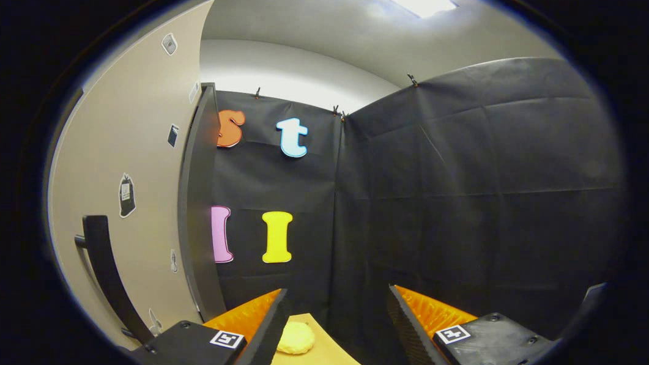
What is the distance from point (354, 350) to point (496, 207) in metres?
1.16

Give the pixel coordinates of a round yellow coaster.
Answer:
[295, 337]

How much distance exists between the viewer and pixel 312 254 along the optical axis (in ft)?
3.21

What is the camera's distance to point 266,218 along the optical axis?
2.958ft

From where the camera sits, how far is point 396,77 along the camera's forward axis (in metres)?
1.94

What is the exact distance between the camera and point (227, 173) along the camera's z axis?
841 millimetres

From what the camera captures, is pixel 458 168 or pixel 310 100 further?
pixel 310 100

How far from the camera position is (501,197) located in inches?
17.25

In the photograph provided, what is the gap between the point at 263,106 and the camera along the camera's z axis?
0.98 metres

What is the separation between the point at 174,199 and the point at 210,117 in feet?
0.90

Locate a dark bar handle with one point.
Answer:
(104, 270)

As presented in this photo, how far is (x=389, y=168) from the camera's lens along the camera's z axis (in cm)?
84.4

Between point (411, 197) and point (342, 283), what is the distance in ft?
2.16

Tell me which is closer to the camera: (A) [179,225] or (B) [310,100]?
(A) [179,225]

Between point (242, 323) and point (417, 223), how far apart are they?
2.403 ft

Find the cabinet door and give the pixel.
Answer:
(126, 159)

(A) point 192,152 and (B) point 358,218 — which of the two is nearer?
(A) point 192,152

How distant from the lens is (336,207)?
3.576ft

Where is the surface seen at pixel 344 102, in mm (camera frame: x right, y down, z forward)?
(148, -739, 1461)

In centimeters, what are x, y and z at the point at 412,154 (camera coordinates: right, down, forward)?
(36.3, -14.0, 75.1)
